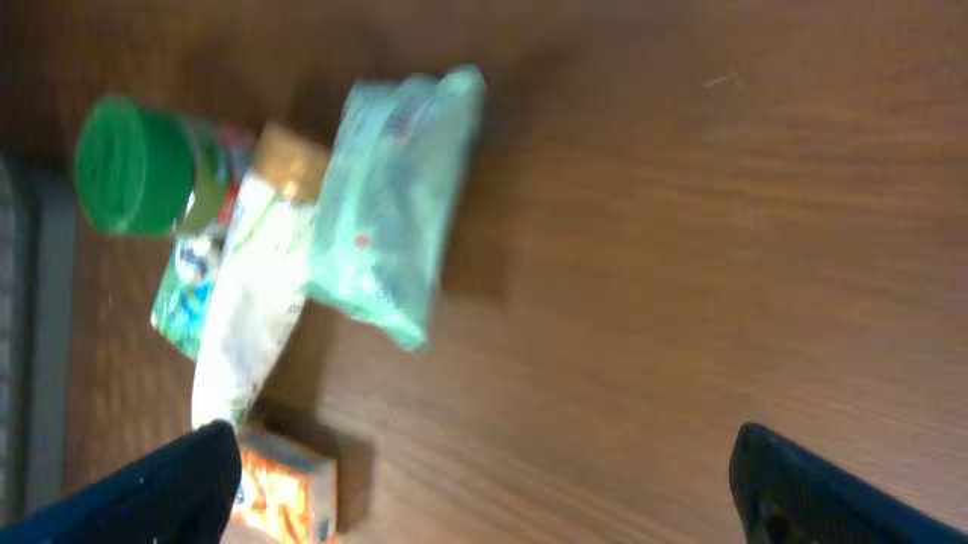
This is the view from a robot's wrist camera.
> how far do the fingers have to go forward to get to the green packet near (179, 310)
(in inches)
7.6
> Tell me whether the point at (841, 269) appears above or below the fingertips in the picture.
above
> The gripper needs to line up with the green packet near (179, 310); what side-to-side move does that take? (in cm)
left by 18.8
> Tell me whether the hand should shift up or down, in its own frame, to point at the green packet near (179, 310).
down
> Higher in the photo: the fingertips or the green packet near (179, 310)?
the green packet near (179, 310)
